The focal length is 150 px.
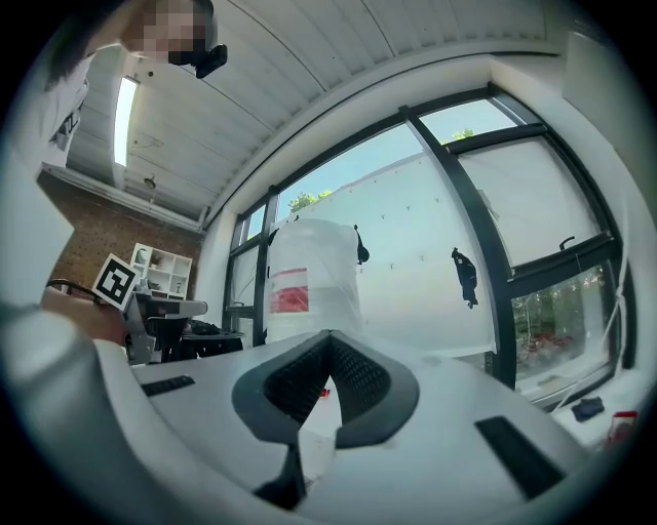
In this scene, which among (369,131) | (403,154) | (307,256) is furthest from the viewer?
(369,131)

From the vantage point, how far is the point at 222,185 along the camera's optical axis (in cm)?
218.6

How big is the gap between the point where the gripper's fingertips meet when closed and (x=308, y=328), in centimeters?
23.1

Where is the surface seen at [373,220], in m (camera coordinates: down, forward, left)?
(-0.240, 1.002, -0.296)

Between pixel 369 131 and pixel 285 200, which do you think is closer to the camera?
pixel 369 131

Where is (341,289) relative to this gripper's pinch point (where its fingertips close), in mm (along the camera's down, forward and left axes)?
(23, 242, -35)

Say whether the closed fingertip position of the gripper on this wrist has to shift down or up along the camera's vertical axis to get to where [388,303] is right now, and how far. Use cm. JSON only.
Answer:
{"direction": "down", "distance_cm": 20.5}

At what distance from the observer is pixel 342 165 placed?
1.37m

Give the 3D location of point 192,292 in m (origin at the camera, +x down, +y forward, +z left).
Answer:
(0.713, 2.427, 2.685)

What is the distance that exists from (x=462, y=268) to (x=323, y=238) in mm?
702

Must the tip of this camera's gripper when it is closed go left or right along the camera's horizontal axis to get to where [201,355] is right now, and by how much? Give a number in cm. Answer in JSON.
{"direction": "left", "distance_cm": 76.1}

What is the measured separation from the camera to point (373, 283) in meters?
0.89

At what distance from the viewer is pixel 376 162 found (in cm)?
114.5

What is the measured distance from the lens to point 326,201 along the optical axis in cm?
132.0

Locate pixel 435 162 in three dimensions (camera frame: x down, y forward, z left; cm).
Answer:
(-61.1, 79.4, -69.1)

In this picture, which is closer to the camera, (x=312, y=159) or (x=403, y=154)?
(x=403, y=154)

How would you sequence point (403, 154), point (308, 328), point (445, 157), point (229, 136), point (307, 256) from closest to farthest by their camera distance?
point (308, 328)
point (307, 256)
point (445, 157)
point (403, 154)
point (229, 136)

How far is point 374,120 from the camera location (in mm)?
1155

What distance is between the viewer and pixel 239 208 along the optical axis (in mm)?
2325

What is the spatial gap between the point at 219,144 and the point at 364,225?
7.037ft

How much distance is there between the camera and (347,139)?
1359mm

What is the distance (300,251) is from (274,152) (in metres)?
1.77

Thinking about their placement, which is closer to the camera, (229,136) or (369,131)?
(369,131)

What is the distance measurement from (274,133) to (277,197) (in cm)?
79.9

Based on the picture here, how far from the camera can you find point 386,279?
0.85 m

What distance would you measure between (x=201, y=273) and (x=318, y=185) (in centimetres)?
243.0

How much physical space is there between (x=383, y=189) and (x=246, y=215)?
2.22 m
